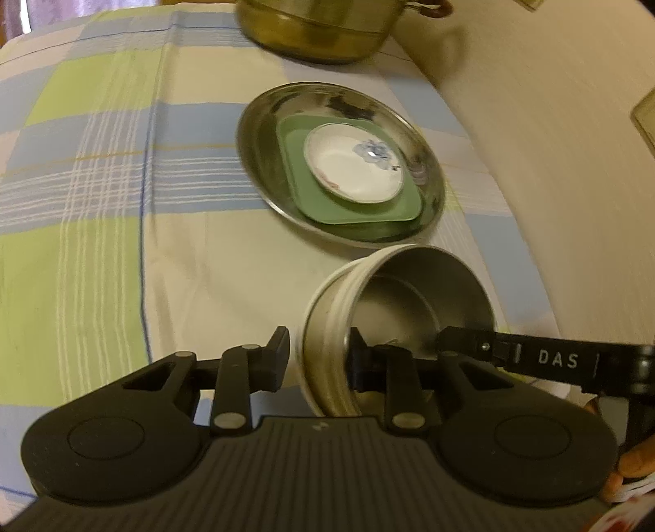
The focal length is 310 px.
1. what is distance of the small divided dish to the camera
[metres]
not visible
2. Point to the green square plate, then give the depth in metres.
(298, 184), 0.274 meters
